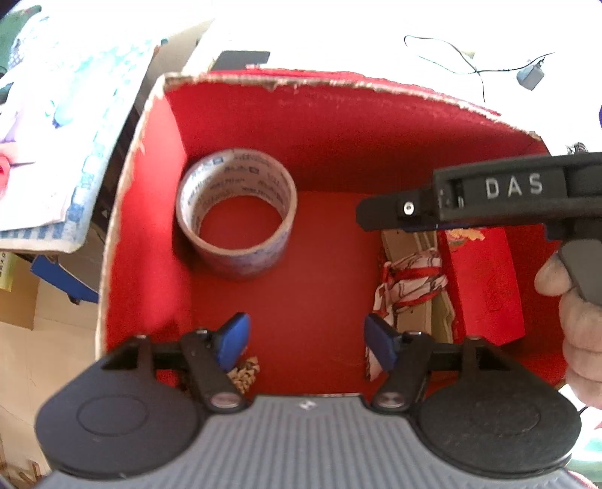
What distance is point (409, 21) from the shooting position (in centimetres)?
39.6

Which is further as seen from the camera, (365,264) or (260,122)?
(365,264)

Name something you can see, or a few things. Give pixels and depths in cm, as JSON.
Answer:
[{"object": "red patterned carton", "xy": [485, 286], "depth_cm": 19.9}]

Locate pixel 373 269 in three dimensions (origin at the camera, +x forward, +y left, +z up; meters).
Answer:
(0.234, -0.053, -0.017)

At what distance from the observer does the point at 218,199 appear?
23.1cm

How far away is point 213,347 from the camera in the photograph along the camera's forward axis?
0.306ft

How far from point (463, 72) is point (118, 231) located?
1.957 feet

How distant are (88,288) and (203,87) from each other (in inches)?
32.84

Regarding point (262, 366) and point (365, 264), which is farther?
point (365, 264)

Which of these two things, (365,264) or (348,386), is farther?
(365,264)

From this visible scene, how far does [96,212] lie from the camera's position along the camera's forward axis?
358mm

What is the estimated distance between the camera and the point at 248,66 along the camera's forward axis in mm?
294

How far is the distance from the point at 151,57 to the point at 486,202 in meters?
0.511

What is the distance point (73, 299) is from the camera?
2.472 ft

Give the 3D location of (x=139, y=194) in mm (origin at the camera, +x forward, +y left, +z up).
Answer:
(111, 79, 26)

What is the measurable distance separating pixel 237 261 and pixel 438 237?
15.8 cm

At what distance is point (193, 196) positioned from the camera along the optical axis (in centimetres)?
19.2

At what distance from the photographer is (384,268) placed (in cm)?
21.8
